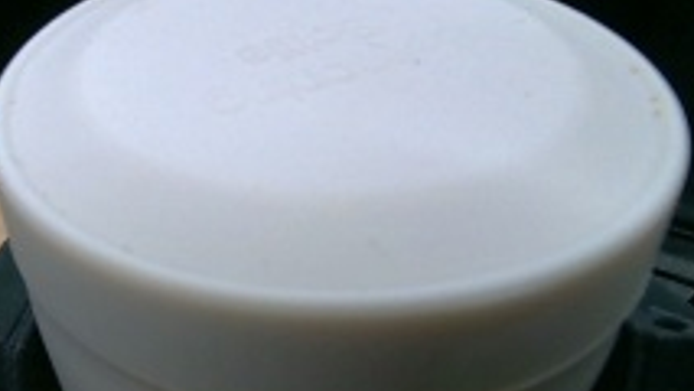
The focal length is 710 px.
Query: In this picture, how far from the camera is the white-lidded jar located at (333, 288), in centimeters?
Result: 5 cm.
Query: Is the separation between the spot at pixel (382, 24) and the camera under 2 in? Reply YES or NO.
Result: NO.
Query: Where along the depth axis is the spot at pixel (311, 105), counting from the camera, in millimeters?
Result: 63 mm.
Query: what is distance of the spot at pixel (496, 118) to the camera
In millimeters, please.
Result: 64 mm.
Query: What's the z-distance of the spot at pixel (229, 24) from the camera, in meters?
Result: 0.07 m.
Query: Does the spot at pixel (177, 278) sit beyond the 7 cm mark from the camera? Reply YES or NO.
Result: NO.
